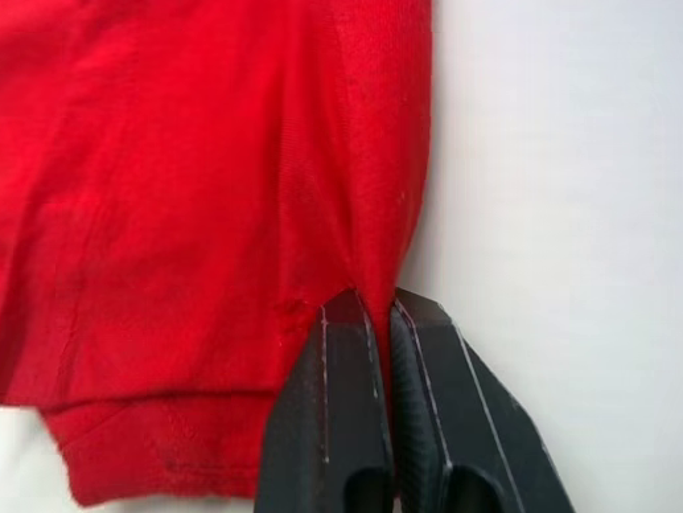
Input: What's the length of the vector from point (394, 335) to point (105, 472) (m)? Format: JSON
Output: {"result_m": 0.061}
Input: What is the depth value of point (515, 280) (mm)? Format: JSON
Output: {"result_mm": 101}
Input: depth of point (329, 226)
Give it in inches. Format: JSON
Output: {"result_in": 3.8}
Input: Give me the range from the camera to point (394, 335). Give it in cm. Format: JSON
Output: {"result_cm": 7.7}
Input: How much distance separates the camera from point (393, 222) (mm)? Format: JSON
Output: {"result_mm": 90}
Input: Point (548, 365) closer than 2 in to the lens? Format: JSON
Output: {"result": false}
